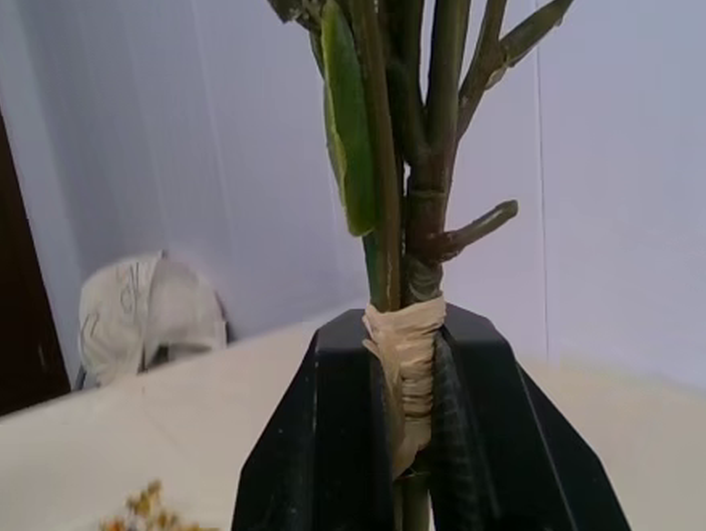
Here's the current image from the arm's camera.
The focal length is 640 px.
How distant is pixel 426,140 from pixel 603,493? In centimetres, please. 4.4 centimetres
Can you measure pixel 504,390 to pixel 438,322? In centimetres, please. 1.4 centimetres
In this picture, how far from the camera is pixel 396,127? In centimetres, please. 7.5 centimetres
From pixel 336,2, how far is pixel 396,127? In centimetres, please. 1.5 centimetres
Find the depth of pixel 171,512. In centimetres, please. 47.3 centimetres
What's the camera depth reading for pixel 426,140? In centimetres, please. 7.7 centimetres
Estimate the camera's range to pixel 603,493. In centimetres, please. 6.2 centimetres
Can you tell if pixel 438,322 is more than 15 centimetres away from the camera? No
